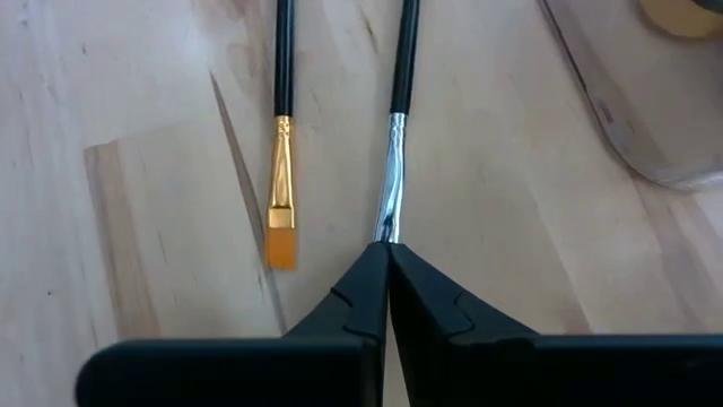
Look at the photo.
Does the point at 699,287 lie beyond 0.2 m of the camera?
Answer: Nope.
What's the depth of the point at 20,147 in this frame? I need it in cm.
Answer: 10.8 cm.
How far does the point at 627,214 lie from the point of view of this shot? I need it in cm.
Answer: 11.7 cm.
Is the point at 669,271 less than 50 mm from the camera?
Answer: Nope.
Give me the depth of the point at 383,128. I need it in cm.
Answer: 11.7 cm.
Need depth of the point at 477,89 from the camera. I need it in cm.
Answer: 12.3 cm.
